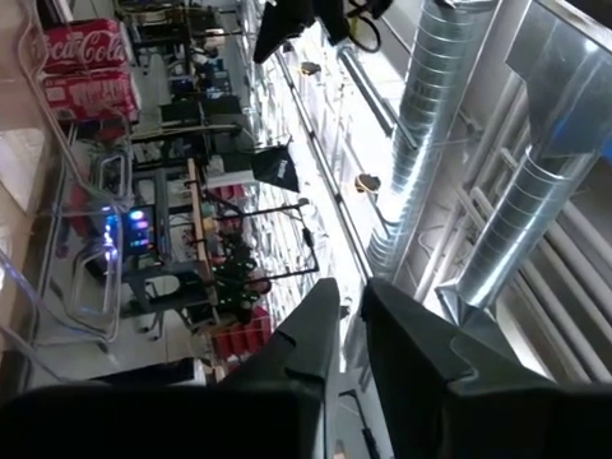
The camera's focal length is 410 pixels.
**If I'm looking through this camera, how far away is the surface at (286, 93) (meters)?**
It's roughly 4.86 m from the lens.

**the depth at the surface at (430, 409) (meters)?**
Somewhere near 0.07 m.

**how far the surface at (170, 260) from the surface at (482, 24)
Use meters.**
It's about 2.87 m.

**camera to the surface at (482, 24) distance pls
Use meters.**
Its depth is about 2.70 m.

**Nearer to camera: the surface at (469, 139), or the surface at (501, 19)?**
Looks like the surface at (501, 19).

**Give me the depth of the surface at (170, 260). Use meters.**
Maybe 3.44 m.

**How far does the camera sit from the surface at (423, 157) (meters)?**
The camera is 3.39 m from the surface at (423, 157).

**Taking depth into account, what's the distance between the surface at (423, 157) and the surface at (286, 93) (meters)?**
~2.14 m

